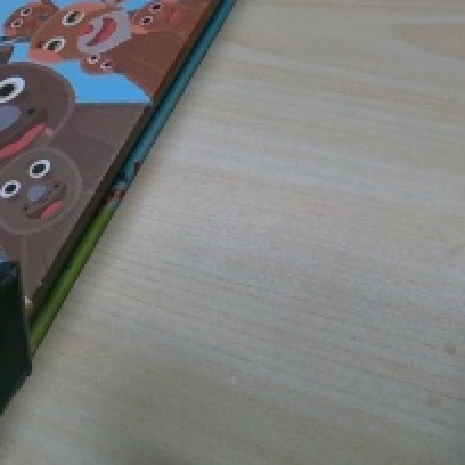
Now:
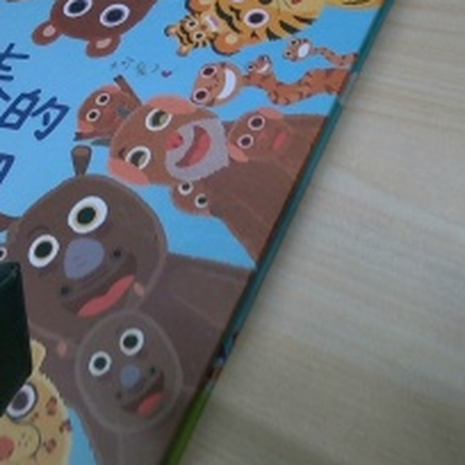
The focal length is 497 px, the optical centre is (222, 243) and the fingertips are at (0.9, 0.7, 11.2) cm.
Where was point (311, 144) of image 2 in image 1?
[201, 15]
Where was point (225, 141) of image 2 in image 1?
[129, 23]
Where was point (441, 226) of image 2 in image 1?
[317, 68]
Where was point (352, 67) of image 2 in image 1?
out of view
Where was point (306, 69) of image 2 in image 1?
out of view
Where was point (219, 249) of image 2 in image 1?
[120, 93]
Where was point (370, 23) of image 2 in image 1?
out of view
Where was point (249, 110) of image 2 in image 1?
[150, 0]
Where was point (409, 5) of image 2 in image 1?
out of view
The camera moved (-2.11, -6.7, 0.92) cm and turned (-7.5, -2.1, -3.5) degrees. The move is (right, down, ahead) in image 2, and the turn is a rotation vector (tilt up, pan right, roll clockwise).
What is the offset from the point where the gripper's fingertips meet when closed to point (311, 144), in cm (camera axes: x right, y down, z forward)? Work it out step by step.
Match in image 1: (201, 15)
Lens distortion: small
Without the rotation = (201, 15) rotated by (7.5, 2.1, 3.5) degrees = (235, -70)
Shift in y = -70 - 144 = -214 px
Pixels from centre = -70 - 243 = -313 px
Depth = (focal length · move down - pixels from centre · move ahead) / shift = (497 · (-6.7) - (-313) · 0.92) / (-214) = (-3329.9 - (-287.96)) / (-214) = -3041.94 / (-214) = 14.2 cm
Right of the camera = (x - centre x) · depth / focal length = (311 - 222) · 14.2 / 497 = 2.5 cm
Down from the camera = (y - centre y) · depth / focal length = (144 - 243) · 14.2 / 497 = -2.8 cm
Offset = (right, down, depth) - fingertips = (2.5, -2.8, 14.2) - (0.9, 0.7, 11.2) = (1.6, -3.5, 3.0) cm
Between the fingers? no
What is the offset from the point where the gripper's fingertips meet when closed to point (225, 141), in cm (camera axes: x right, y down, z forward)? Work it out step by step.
Match in image 1: (129, 23)
Lens distortion: small
Without the rotation = (129, 23) rotated by (7.5, 2.1, 3.5) degrees = (158, -64)
Shift in y = -64 - 141 = -205 px
Pixels from centre = -64 - 243 = -307 px
Depth = (focal length · move down - pixels from centre · move ahead) / shift = (497 · (-6.7) - (-307) · 0.92) / (-205) = (-3329.9 - (-282.44)) / (-205) = -3047.46 / (-205) = 14.9 cm
Right of the camera = (x - centre x) · depth / focal length = (225 - 222) · 14.9 / 497 = 0.1 cm
Down from the camera = (y - centre y) · depth / focal length = (141 - 243) · 14.9 / 497 = -3.1 cm
Offset = (right, down, depth) - fingertips = (0.1, -3.1, 14.9) - (0.9, 0.7, 11.2) = (-0.8, -3.8, 3.7) cm
Between the fingers? no
